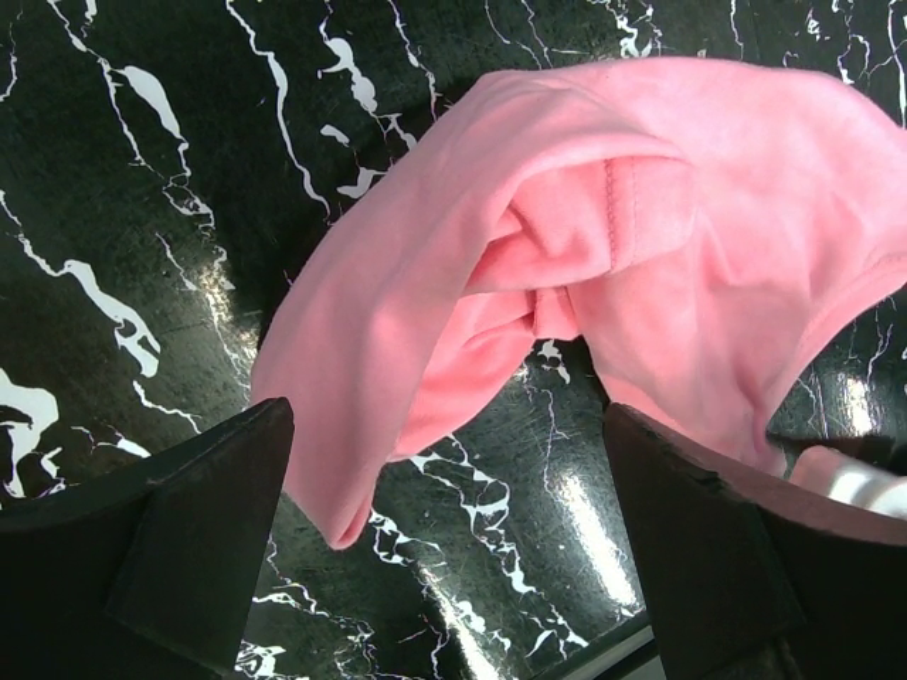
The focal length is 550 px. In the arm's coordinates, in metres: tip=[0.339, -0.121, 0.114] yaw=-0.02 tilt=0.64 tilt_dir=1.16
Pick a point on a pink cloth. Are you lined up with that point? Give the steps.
Pink cloth: at (662, 211)
Going straight down, the gripper lands at: (387, 326)
Offset right in the picture ≈ 0.057 m
Offset up in the picture ≈ 0.054 m
Picture right, in the arm's axes = (cos(yaw), sin(yaw)) = (cos(-0.02), sin(-0.02)) = (1.000, -0.020)
Picture up, in the arm's axes = (-sin(yaw), cos(yaw)) = (0.020, 1.000)
Move = offset right · picture right + offset up · picture up = 0.057 · (1.000, -0.020) + 0.054 · (0.020, 1.000) = (0.058, 0.053) m
New position = tip + move = (0.339, -0.121) + (0.058, 0.053) = (0.397, -0.068) m
Distance to move = √(0.058² + 0.053²) = 0.079 m
Lined up (within 0.02 m)? 0.079 ≥ 0.02, so no
